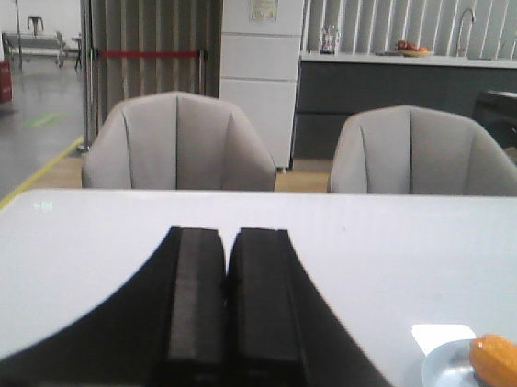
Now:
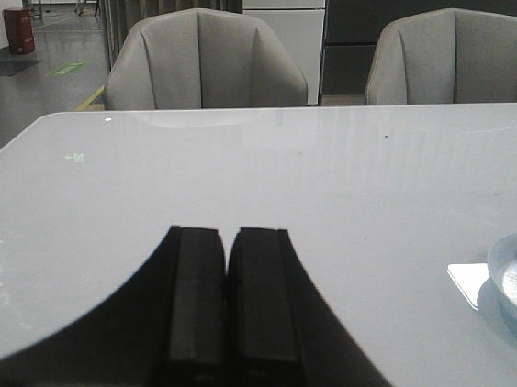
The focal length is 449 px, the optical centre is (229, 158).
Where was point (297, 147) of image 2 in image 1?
hidden
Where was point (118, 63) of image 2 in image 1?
[98, 142]
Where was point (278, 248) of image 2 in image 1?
on the gripper
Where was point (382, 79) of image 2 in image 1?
[344, 168]
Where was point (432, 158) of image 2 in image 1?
[385, 256]
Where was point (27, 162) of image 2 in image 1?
[5, 248]
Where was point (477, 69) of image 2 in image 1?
[430, 161]
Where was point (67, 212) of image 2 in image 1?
[43, 306]
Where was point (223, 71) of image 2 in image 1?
[198, 151]
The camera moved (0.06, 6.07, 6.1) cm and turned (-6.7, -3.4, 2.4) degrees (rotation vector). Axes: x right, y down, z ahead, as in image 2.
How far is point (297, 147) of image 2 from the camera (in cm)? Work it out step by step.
Same point in image 1: hidden, so can't triangulate
Depth by eye ≈ 70.1 cm
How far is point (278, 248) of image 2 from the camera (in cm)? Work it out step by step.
Same point in image 1: it moves with the camera, so can't triangulate
Depth by eye ≈ 11.0 cm
